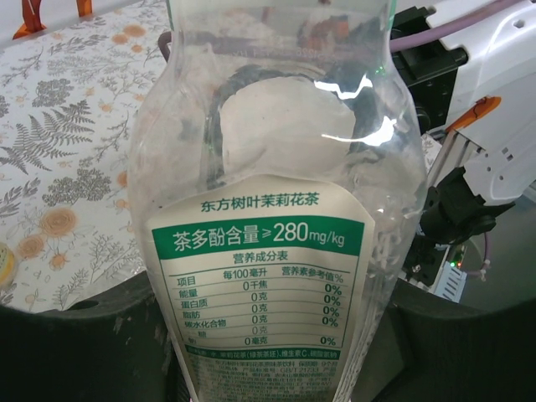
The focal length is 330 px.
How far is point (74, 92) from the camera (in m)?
0.534
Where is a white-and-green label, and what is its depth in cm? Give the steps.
Pixel: (265, 255)
Edges: (162, 288), (362, 288)
Apparent size = 362 - 162 = 200 px
Actual size ≈ 4.4 cm
Distance = focal length * actual size / apparent size = 330 * 4.4 / 200 = 7.3 cm
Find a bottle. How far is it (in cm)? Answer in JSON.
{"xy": [278, 186], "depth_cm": 6.2}
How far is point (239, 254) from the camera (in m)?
0.068
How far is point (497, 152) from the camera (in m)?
0.396
